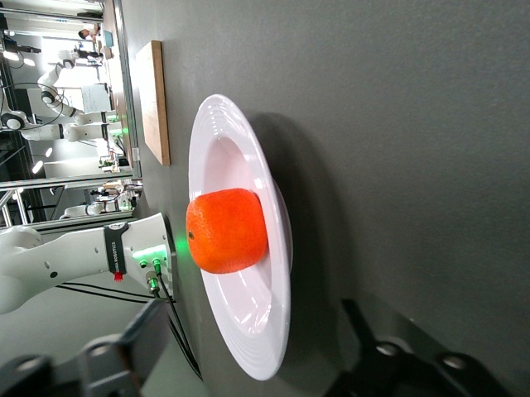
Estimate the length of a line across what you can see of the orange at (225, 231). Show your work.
Actual span: about 6.2 cm
Edges: (219, 191), (232, 271)
Span in pixels = sqrt((232 - 219)^2 + (271 - 191)^2) = 81 px
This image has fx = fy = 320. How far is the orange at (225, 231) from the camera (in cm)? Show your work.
Depth = focal length * actual span / span in pixels = 320 * 6.2 / 81 = 24.5 cm
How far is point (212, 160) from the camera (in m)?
0.292
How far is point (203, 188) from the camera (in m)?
0.316
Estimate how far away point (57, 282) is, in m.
0.687
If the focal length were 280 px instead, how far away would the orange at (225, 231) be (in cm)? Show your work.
Depth = focal length * actual span / span in pixels = 280 * 6.2 / 81 = 21.4 cm
